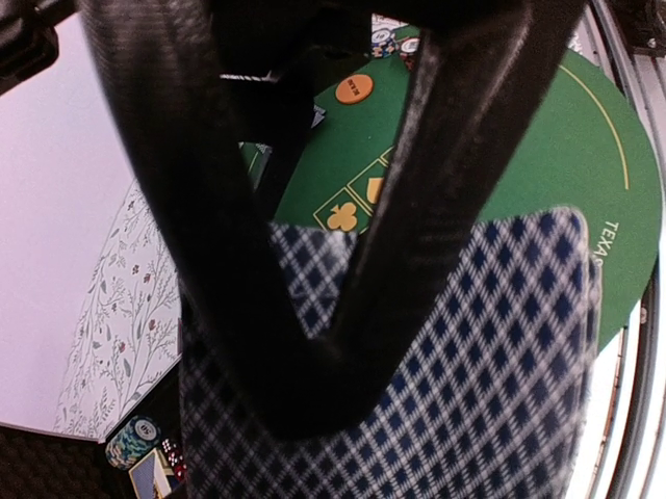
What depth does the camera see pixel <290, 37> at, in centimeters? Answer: Roughly 9.3 cm.
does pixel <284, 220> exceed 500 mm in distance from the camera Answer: no
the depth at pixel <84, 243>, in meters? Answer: Roughly 0.518 m from the viewpoint.
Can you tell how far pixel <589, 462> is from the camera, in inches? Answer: Around 6.8 in.
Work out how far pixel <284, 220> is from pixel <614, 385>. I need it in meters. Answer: Best guess: 0.340 m.
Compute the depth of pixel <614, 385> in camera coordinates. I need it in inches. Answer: It's roughly 7.3 in from the lens.
